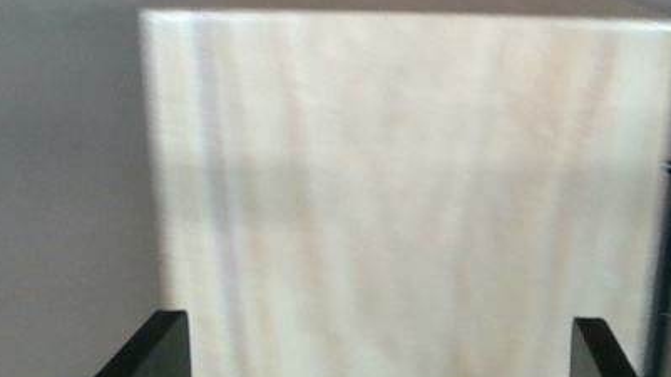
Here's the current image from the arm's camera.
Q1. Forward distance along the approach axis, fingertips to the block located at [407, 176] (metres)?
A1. roughly 0.167 metres

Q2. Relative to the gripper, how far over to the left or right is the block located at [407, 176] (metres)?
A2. 0.003 metres right

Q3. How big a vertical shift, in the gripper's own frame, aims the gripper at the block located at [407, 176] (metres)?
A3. 0.013 metres up

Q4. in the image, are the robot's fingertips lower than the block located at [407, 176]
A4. yes

